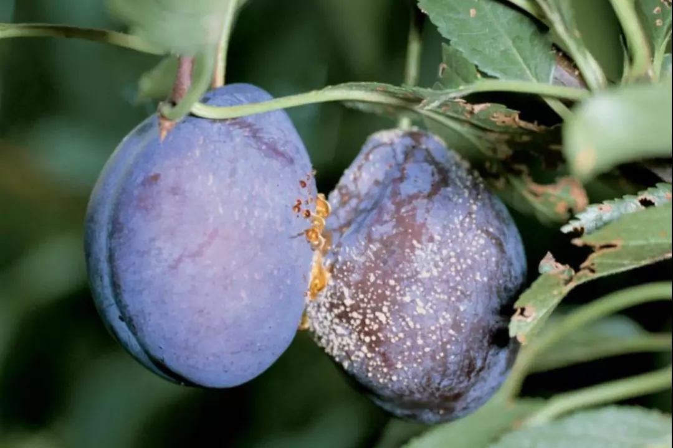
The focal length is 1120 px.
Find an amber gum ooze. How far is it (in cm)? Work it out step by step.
Location: (319, 251)
Edges: (307, 328), (321, 194)
Apparent size = √((321 - 307)² + (328 - 194)²) = 135 px
Physical size ≈ 2.2 cm
Depth = focal length × physical size / apparent size = 1120 × 2.2 / 135 = 18.3 cm
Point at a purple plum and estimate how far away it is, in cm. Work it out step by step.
Location: (203, 242)
Edges: (182, 382), (227, 86)
Apparent size = √((227 - 182)² + (382 - 86)²) = 299 px
Physical size ≈ 4.4 cm
Depth = focal length × physical size / apparent size = 1120 × 4.4 / 299 = 16.5 cm
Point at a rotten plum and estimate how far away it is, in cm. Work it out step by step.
Location: (418, 279)
Edges: (404, 132), (434, 422)
Apparent size = √((434 - 404)² + (422 - 132)²) = 292 px
Physical size ≈ 4.8 cm
Depth = focal length × physical size / apparent size = 1120 × 4.8 / 292 = 18.4 cm
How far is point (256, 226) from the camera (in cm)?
16.2
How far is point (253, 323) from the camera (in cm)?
16.4
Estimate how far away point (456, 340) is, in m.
0.183
